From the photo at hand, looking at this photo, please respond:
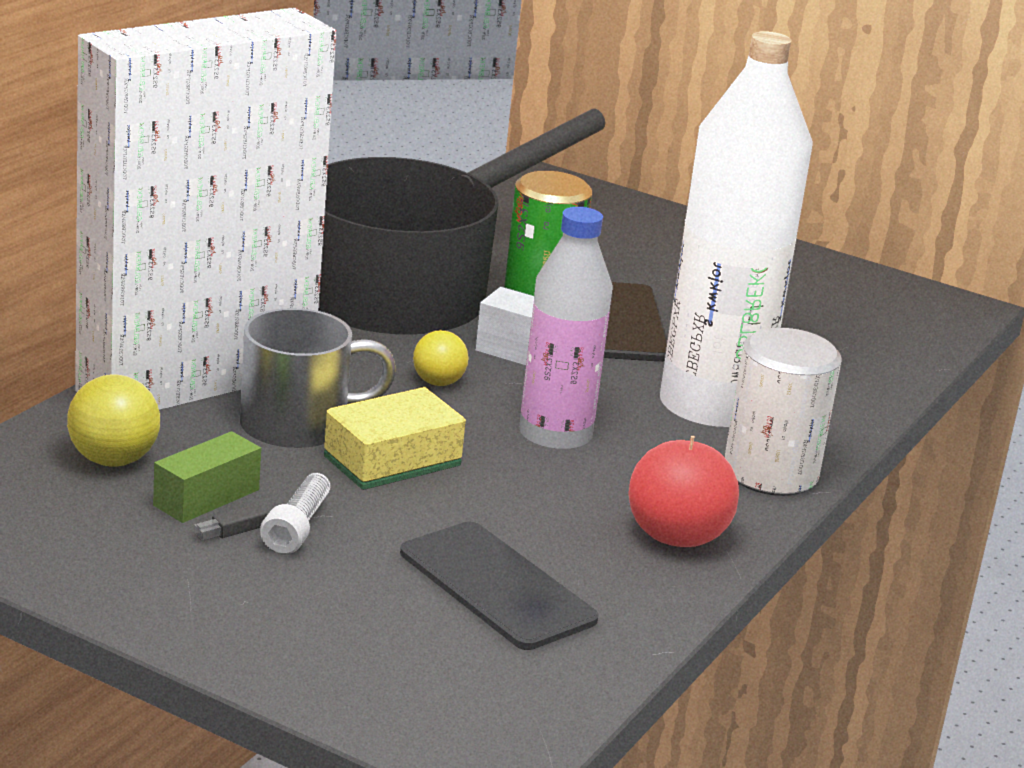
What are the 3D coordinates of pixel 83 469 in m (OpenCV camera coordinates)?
(-0.312, 0.062, 1.537)

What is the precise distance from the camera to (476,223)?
1777 millimetres

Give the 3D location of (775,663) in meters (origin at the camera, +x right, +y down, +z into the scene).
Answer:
(0.282, 0.299, 2.261)

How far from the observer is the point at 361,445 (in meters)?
1.538

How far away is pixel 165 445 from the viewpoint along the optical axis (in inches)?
62.24

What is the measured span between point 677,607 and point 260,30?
1.716 feet

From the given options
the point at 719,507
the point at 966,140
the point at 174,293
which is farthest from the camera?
the point at 966,140

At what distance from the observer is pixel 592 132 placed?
1.964 meters

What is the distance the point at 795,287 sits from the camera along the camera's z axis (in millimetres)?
1963

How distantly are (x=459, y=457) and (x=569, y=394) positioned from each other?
0.099m

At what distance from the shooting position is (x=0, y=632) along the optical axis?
1391 mm

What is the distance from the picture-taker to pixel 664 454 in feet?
4.924

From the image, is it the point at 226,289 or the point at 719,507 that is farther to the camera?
the point at 226,289

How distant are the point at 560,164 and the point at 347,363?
0.641 meters

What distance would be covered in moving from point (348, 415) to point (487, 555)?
0.170 metres

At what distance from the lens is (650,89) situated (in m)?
2.094

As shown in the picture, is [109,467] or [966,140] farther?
[966,140]
